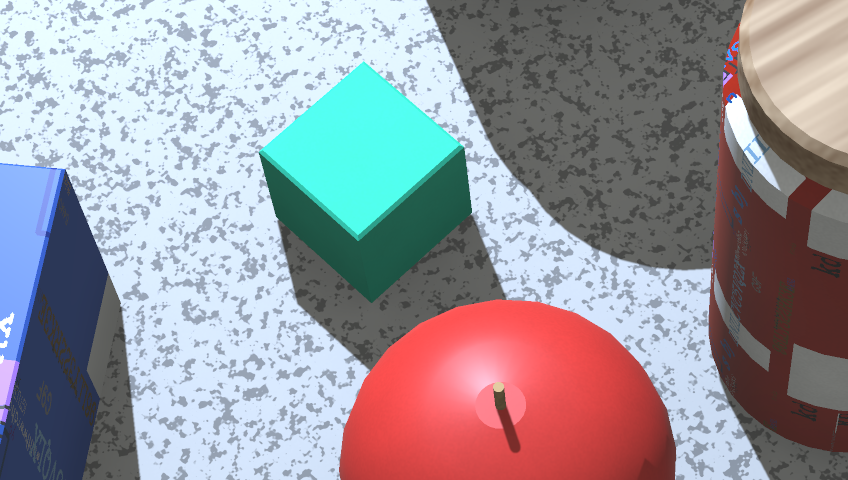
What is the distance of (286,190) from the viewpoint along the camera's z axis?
0.65m

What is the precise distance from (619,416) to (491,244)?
10.9 cm

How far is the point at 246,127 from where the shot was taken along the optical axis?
0.69 metres

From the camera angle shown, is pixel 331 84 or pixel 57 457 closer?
pixel 57 457

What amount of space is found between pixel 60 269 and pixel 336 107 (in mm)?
89

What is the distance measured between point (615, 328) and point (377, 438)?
0.337 feet

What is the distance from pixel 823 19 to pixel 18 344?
20.1 cm

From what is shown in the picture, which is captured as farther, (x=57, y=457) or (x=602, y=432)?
(x=57, y=457)

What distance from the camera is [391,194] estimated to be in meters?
0.64

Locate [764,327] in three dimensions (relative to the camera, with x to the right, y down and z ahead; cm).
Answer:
(8.0, 2.1, 58.9)

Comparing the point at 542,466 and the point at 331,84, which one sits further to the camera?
the point at 331,84

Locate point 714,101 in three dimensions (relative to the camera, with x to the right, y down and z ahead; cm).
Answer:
(8.0, -3.8, 68.8)

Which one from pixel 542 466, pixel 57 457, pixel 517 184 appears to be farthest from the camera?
pixel 517 184

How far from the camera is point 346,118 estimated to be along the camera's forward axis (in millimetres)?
650

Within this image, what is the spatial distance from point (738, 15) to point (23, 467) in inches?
9.52

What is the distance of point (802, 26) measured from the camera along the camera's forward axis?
0.52 meters

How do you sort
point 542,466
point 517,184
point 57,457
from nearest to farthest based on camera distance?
point 542,466, point 57,457, point 517,184

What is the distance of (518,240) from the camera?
673mm

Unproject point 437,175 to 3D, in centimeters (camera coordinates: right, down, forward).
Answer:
(0.3, -1.7, 64.4)

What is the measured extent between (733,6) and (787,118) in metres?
0.19

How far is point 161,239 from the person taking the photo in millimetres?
681

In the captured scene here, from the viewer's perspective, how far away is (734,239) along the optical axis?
572 mm

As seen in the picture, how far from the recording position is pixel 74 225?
2.031 feet
